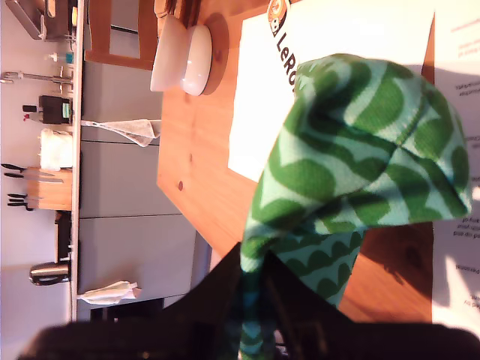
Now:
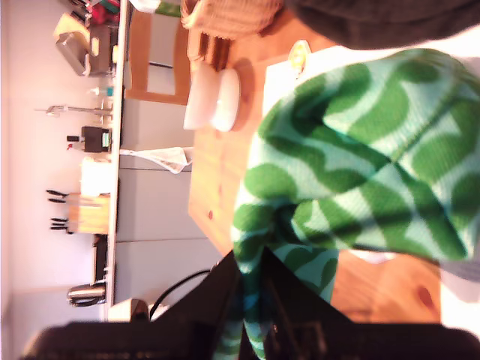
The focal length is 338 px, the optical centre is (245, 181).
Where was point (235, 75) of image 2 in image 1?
[207, 32]
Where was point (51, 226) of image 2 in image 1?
[8, 202]
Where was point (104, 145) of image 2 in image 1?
[64, 116]
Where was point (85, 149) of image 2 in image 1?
[44, 120]
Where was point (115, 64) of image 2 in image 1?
[74, 28]
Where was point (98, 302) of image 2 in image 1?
[62, 280]
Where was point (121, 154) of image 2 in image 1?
[82, 126]
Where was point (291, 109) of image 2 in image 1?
moved
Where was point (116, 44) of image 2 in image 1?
[75, 6]
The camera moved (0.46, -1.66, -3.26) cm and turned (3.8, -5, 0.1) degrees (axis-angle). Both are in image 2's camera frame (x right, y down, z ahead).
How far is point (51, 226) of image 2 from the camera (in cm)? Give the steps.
Match in image 1: (8, 202)
Lens distortion: small
Without the rotation = (8, 202) rotated by (-3.8, 5, -0.1) degrees = (48, 223)
Parallax in x = 48 - 51 = -3 px, too small to triangulate
Depth by eye: about 231.3 cm
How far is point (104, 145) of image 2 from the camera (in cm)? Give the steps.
Match in image 1: (64, 116)
Lens distortion: small
Without the rotation = (64, 116) rotated by (-3.8, 5, -0.1) degrees = (102, 141)
Parallax in y = 141 - 145 = -4 px, too small to triangulate
Depth by eye: about 231.0 cm
